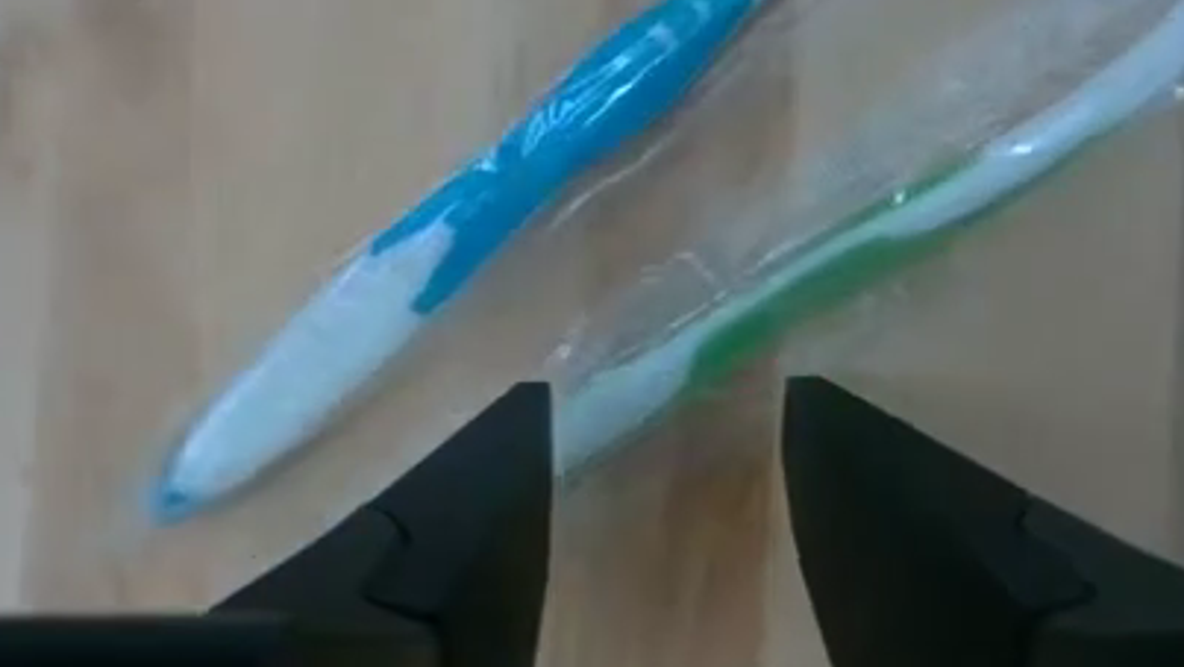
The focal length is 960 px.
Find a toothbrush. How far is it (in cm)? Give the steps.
Location: (633, 77)
Opposite edges: (586, 60), (647, 128)
Apparent size = √((647 − 586)² + (128 − 60)²) = 91 px
True size ≈ 1.2 cm
Distance = focal length × true size / apparent size = 960 × 1.2 / 91 = 12.7 cm
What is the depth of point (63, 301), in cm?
16.8
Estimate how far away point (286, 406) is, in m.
0.142
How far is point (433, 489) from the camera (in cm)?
7.6
